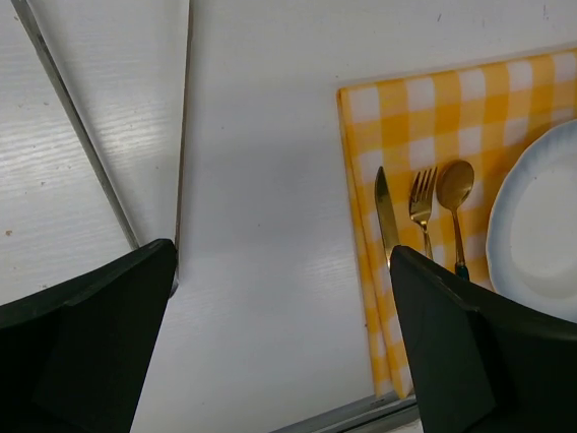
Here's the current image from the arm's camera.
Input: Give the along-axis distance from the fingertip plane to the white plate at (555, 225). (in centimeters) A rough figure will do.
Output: The along-axis distance from the fingertips to the white plate works out to 16 cm.
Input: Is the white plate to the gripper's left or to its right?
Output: The white plate lies to the gripper's right.
